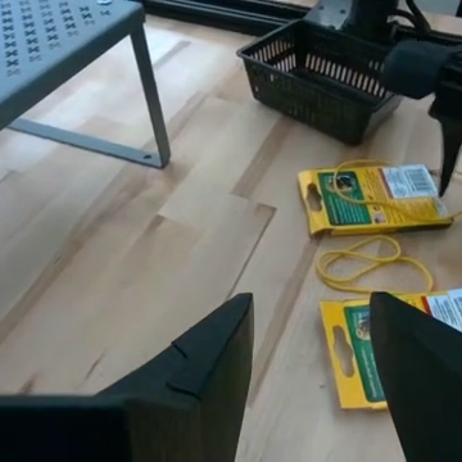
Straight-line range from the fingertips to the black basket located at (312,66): 16.6 in.
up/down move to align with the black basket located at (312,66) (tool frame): 2.9 in up.
